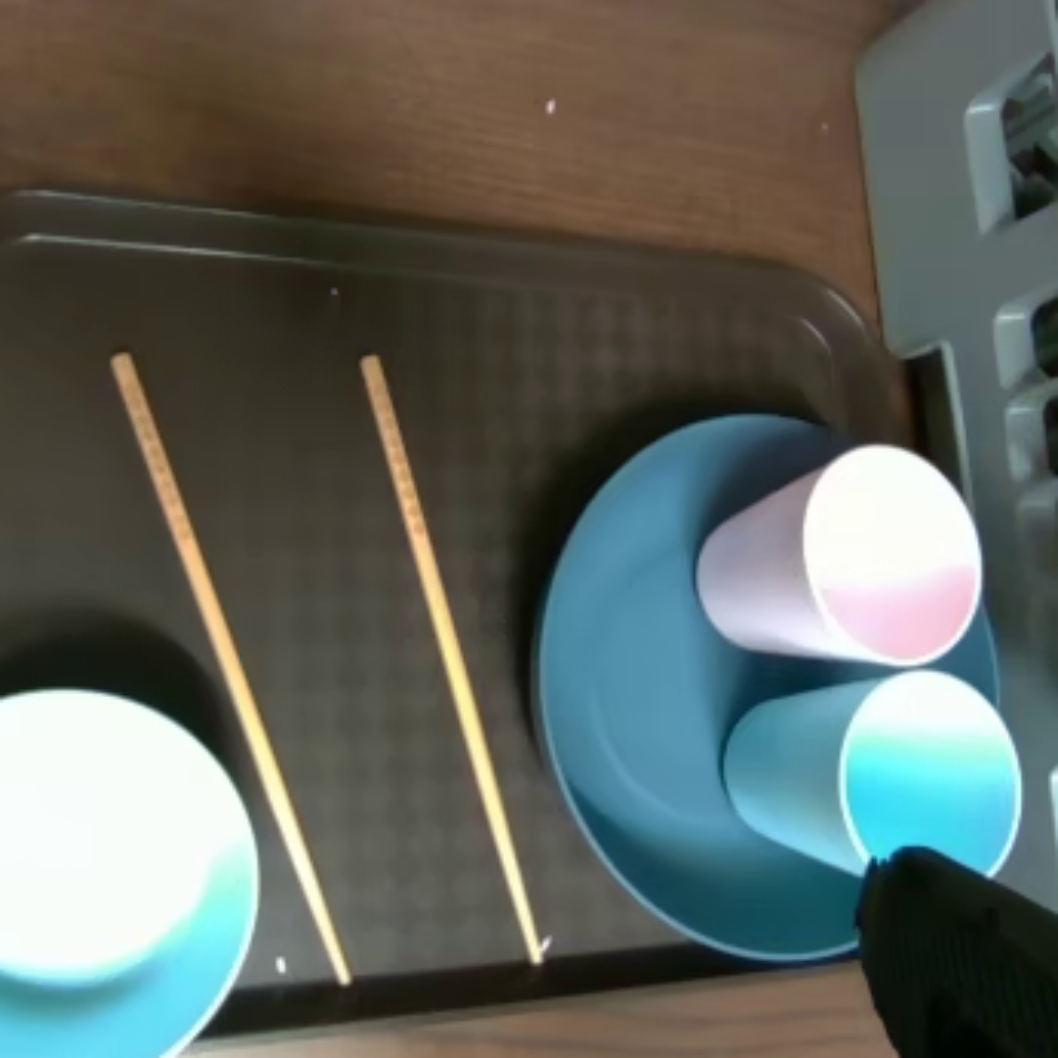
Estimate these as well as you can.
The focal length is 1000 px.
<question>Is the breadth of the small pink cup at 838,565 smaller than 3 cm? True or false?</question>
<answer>false</answer>
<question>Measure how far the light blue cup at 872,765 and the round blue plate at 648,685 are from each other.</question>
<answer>8.6 cm</answer>
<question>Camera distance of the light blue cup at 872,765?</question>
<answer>37.1 cm</answer>
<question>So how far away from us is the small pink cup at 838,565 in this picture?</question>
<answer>36.3 cm</answer>
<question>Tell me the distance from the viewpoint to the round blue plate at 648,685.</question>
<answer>40.1 cm</answer>
